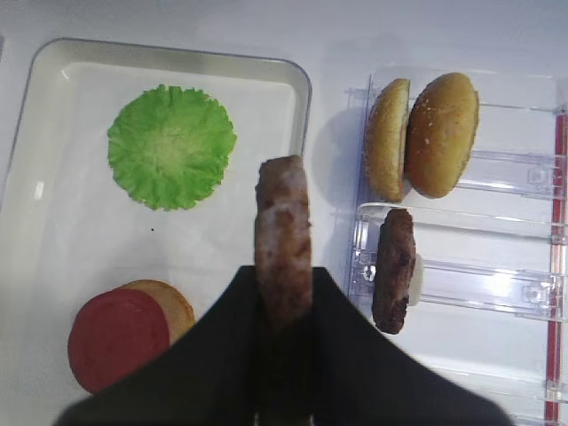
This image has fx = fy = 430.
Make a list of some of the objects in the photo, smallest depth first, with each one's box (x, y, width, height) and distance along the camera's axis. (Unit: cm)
white tray: [0, 40, 311, 384], 39.1 cm
green lettuce leaf: [107, 85, 129, 125], 39.8 cm

